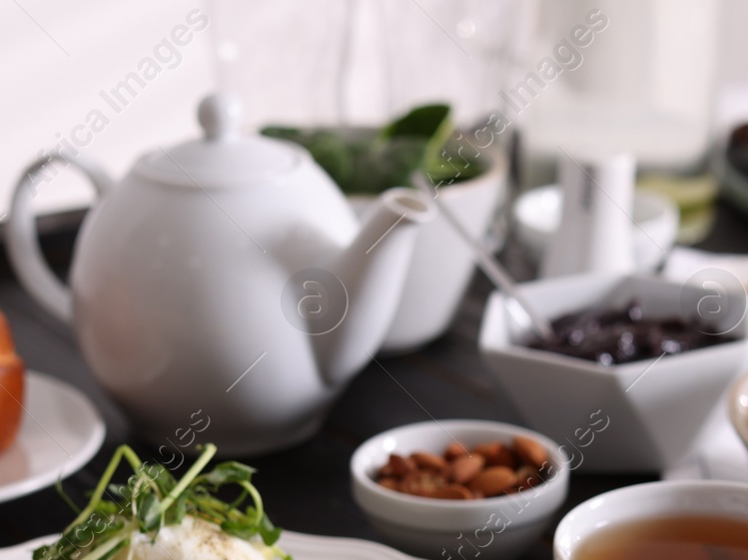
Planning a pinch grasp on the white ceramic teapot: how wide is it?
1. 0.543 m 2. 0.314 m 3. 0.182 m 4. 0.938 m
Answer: 3
